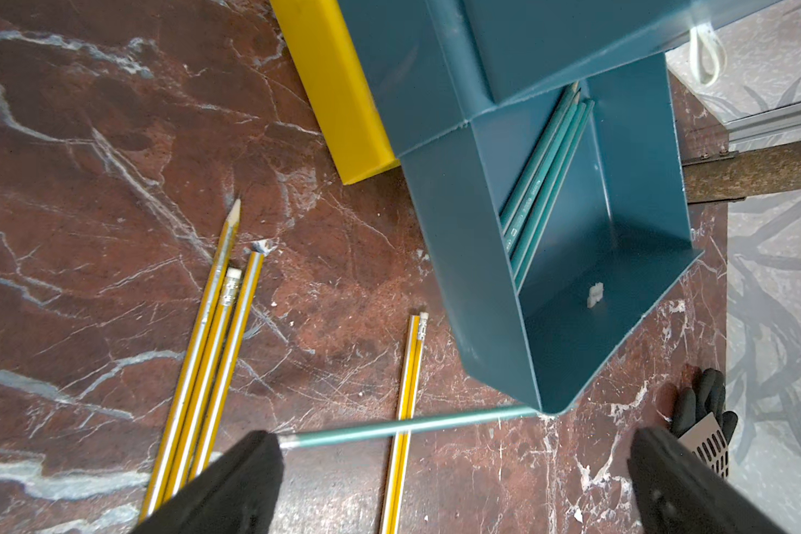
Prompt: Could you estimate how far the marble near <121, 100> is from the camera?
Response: 18.5 cm

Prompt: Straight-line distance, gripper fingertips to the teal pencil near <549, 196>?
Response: 18.5 cm

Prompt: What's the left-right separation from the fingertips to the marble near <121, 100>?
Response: 16.9 cm left

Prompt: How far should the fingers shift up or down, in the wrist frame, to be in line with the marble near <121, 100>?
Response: 6.4 cm up

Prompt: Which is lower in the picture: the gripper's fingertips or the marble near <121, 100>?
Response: the gripper's fingertips

